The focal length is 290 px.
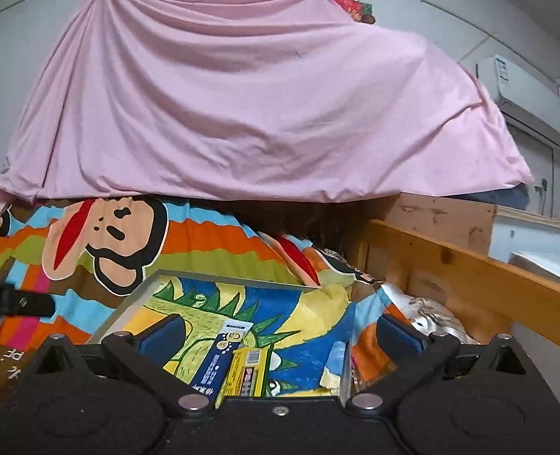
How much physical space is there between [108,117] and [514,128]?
71.69 inches

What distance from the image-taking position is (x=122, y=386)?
54 millimetres

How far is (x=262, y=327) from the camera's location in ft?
1.403

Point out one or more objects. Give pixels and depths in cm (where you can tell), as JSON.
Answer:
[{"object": "pink sheet", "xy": [258, 110], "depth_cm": 64.2}, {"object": "wooden bed rail", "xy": [475, 272], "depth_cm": 32.0}, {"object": "blue packet", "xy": [218, 363], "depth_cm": 34.5}, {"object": "tray", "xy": [230, 278], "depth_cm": 49.6}, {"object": "air conditioner", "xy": [527, 90]}, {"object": "yellow packet", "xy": [247, 372], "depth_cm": 31.0}]

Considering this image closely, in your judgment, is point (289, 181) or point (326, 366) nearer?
point (326, 366)

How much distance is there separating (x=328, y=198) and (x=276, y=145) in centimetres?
16.3

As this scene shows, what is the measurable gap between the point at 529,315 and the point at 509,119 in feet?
4.586

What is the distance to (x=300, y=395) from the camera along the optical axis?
30.6 centimetres

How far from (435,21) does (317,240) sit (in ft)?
4.134

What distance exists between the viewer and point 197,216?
2.108 feet

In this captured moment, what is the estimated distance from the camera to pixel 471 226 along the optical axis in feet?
1.243

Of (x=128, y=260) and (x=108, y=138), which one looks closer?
(x=128, y=260)

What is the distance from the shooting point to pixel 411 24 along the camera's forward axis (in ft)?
3.369

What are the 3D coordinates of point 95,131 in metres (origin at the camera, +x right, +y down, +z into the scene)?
(-0.554, -0.298, 0.733)

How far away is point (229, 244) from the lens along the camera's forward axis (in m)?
0.587

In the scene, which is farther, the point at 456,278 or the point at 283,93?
the point at 283,93

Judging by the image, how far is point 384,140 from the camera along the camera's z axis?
607 mm

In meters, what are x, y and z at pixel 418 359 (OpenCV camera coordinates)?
(0.039, 0.036, 0.070)
